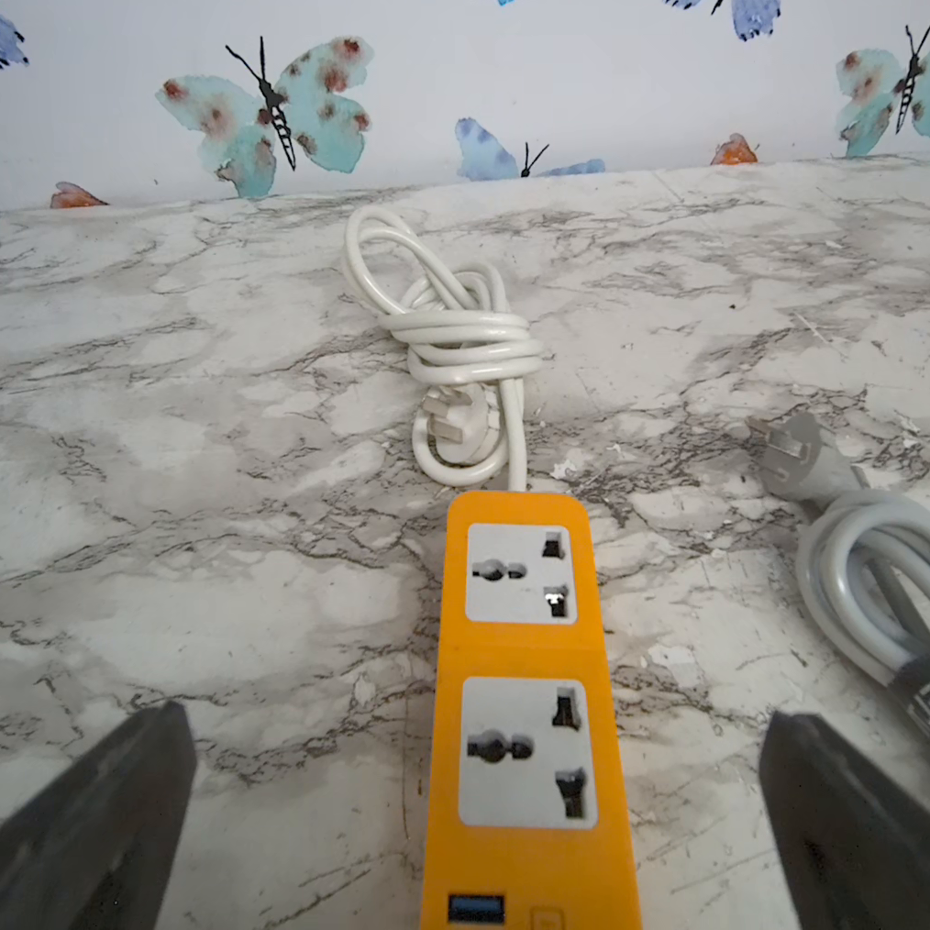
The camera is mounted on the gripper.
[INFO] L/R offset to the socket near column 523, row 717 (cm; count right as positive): +1.3
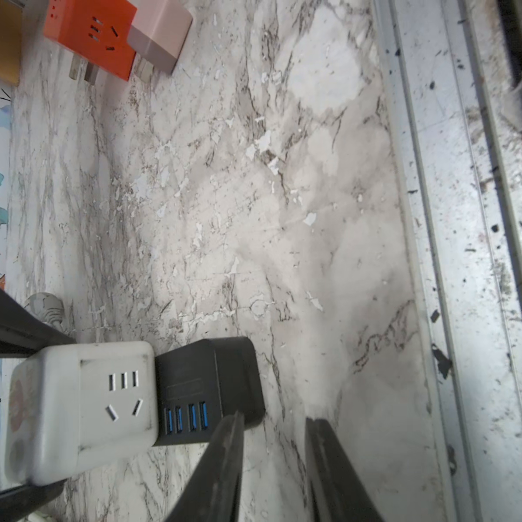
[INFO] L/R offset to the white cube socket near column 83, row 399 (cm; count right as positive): -9.2
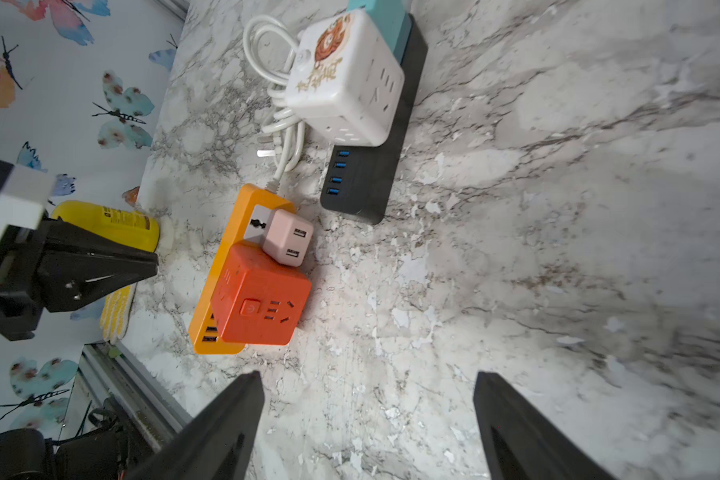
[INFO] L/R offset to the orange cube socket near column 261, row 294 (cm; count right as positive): -8.1
